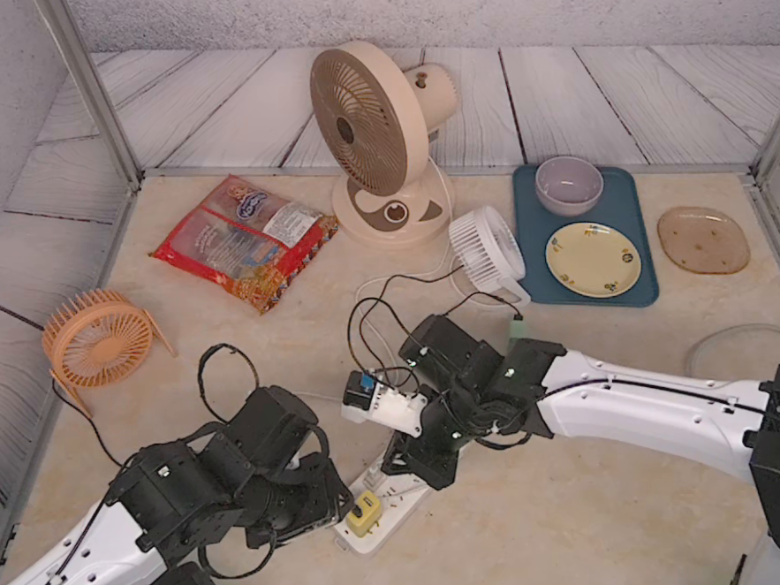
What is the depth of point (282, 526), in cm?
64.3
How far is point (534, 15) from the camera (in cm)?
104.0
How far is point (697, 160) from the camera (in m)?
1.267
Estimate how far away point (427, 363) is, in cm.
65.8
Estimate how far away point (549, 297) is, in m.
1.028
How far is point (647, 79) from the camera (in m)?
1.130
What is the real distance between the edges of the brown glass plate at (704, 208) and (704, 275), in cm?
12.2
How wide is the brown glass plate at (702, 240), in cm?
14.6
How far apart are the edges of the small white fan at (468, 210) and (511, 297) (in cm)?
14.7
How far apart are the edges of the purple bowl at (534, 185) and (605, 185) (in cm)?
11.9
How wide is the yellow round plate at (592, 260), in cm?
16.2
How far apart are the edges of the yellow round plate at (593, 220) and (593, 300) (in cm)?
14.8
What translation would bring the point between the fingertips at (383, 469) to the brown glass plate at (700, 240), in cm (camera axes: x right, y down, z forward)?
52.3, -25.7, 34.6
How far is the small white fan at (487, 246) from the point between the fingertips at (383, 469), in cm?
34.4
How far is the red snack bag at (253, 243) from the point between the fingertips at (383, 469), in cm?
44.5
